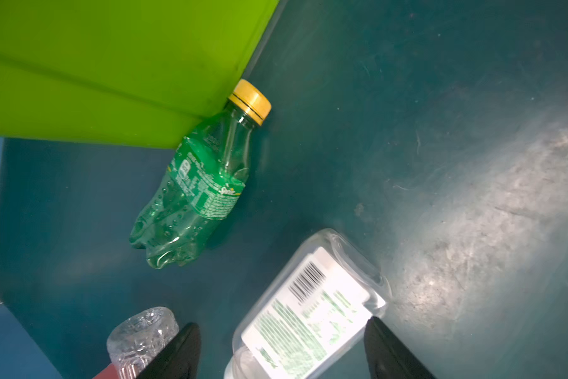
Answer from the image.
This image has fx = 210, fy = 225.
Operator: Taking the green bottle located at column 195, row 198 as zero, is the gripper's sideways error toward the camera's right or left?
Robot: right
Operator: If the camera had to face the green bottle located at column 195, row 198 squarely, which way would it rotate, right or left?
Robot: left
